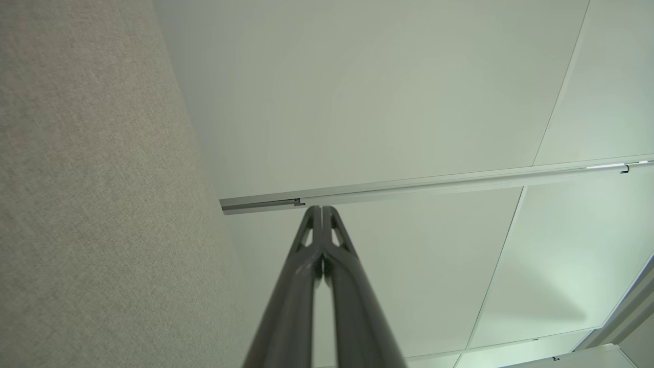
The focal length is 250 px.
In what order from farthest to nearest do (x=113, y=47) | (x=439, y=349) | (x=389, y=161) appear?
(x=439, y=349), (x=389, y=161), (x=113, y=47)

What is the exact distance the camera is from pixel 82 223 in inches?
6.54

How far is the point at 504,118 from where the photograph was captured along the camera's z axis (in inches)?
27.39

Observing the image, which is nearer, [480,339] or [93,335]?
[93,335]

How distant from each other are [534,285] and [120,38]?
1.580 metres

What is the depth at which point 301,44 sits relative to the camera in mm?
567

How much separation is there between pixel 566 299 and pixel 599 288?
152 millimetres

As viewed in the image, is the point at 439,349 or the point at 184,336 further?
the point at 439,349

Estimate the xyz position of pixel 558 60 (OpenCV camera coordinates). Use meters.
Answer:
(0.600, -0.348, 0.622)

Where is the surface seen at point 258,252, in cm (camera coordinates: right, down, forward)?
(-24.6, 20.6, 88.7)

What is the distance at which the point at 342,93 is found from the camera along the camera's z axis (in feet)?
2.072

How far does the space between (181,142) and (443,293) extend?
3.824ft

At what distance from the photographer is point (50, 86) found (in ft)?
0.500

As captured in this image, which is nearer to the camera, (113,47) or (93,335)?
(93,335)

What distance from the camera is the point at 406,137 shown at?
2.314ft

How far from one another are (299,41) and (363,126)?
258mm

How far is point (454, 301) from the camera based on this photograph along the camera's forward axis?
3.766 feet

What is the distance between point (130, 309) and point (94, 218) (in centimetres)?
8.0

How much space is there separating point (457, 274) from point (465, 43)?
2.814 feet

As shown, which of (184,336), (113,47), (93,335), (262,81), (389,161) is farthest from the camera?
(389,161)

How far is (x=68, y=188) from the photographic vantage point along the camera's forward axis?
0.158m

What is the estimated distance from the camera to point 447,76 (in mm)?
626

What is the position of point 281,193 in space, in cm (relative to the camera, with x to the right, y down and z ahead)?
(-14.3, -0.3, 77.3)
